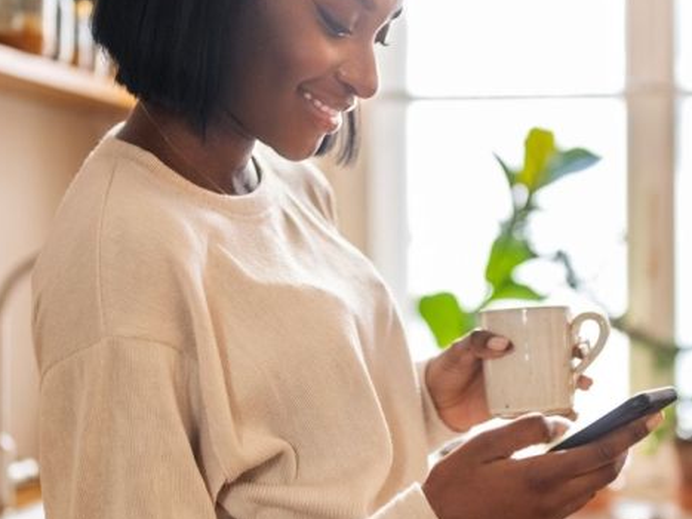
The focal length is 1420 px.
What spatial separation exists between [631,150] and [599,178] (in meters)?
0.09

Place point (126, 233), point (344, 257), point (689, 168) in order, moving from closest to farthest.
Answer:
point (126, 233)
point (344, 257)
point (689, 168)

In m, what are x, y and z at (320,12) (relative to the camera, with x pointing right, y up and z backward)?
(-0.02, 0.17, -1.01)

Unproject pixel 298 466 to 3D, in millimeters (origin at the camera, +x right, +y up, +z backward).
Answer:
(-32, -144, -1003)

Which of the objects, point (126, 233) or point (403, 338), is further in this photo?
point (403, 338)

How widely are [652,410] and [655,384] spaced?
76.9 inches

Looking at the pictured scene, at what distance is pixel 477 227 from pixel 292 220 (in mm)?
1952

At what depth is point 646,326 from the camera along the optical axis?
2.93 m

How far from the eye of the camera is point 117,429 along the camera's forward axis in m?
0.90

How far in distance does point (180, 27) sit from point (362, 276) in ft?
0.92

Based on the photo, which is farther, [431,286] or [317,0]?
[431,286]

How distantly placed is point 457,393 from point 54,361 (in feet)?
1.37

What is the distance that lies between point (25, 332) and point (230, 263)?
1765 millimetres

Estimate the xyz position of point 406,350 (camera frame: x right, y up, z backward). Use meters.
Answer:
(0.05, -0.07, -1.17)

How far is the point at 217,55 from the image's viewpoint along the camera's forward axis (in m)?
0.99

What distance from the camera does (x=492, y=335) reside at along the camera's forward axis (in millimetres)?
1179

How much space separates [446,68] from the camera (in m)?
3.07

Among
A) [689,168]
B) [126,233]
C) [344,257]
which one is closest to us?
[126,233]

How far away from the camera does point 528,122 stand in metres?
3.03

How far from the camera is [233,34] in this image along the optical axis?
100 cm

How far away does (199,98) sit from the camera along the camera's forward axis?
1.00 metres

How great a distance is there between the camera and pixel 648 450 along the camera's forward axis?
290 cm
